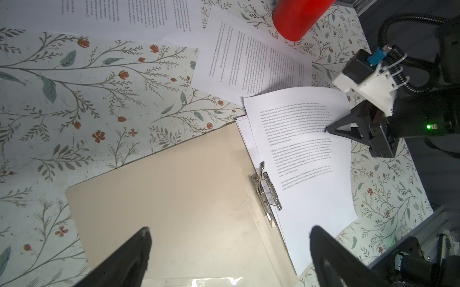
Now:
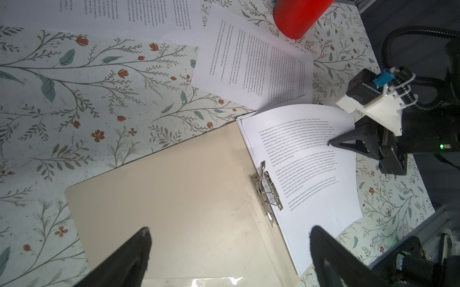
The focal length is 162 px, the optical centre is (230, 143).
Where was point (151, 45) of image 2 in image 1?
[151, 47]
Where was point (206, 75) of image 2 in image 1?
[206, 77]
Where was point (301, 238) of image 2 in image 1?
[300, 238]
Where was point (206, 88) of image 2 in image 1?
[206, 89]
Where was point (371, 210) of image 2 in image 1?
[370, 211]
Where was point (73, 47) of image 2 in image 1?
[74, 49]
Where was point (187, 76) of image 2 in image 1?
[187, 77]
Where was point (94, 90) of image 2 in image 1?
[95, 91]
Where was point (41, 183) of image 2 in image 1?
[41, 183]
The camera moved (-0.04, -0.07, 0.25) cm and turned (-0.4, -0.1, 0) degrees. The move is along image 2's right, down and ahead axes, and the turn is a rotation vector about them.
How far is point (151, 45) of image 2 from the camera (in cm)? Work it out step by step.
Same point in image 1: (151, 47)
Lens distortion: small, but non-square pixels can throw off triangulation
Estimated depth ≈ 29.8 cm
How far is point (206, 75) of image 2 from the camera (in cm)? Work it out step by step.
Same point in image 1: (206, 77)
Lens distortion: small
Without the rotation = (206, 77) rotated by (0.4, 0.1, 0) degrees = (206, 76)
Disparity in y = 76 - 75 = 1 px, too small to triangulate
Estimated depth ≈ 32.4 cm
